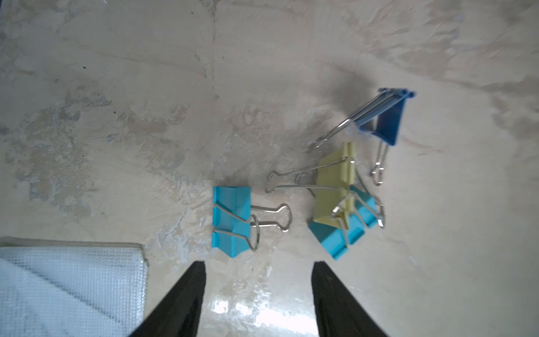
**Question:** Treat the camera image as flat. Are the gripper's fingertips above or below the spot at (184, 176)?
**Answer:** below

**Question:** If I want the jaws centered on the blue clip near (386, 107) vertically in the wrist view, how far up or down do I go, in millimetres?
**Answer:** 64 mm up

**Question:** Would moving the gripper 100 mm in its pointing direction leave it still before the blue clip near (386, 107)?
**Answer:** no

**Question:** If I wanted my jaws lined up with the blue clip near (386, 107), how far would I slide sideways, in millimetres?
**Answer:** 81 mm right

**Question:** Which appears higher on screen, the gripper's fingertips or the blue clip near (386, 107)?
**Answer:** the blue clip near (386, 107)

